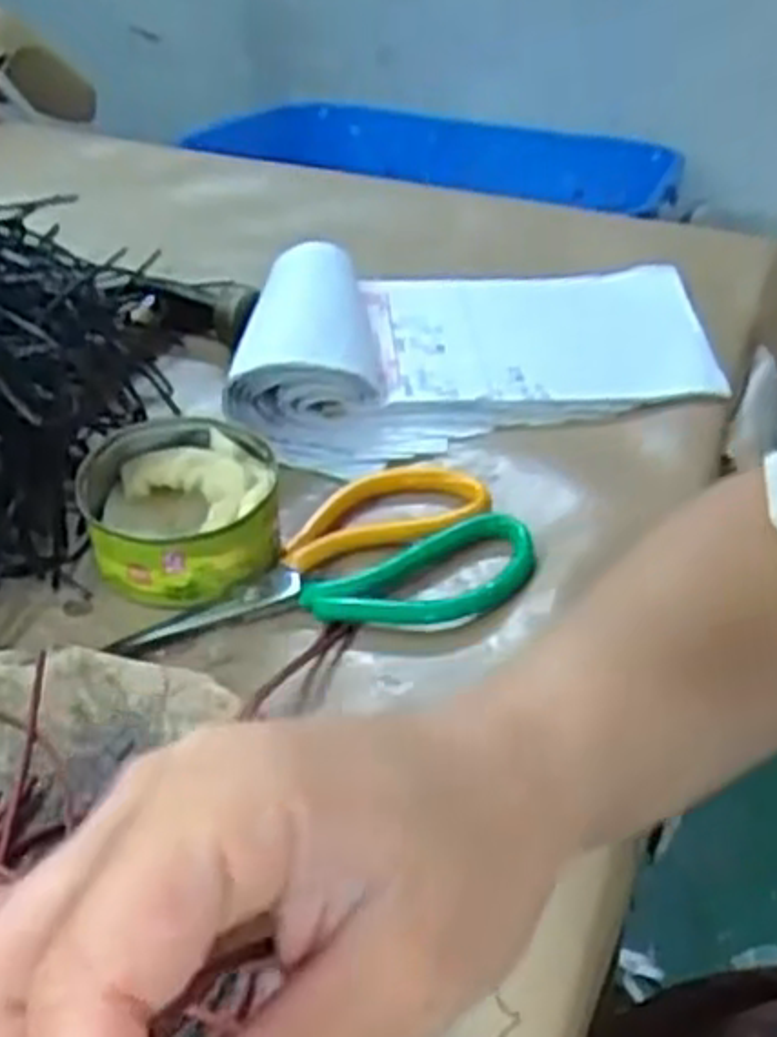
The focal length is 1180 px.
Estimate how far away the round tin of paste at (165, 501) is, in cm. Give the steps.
Endpoints: (75, 499), (278, 499)
Actual size ≈ 8.7 cm
Apparent size = 278 - 75 = 203 px
Distance from the camera = focal length × actual size / apparent size = 1180 × 8.7 / 203 = 50.6 cm
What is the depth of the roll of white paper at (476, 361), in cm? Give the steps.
Endpoints: (230, 358), (729, 390)
Actual size ≈ 26.0 cm
Apparent size = √((729 - 230)² + (390 - 358)²) = 500 px
Distance from the camera = focal length × actual size / apparent size = 1180 × 26.0 / 500 = 61.4 cm
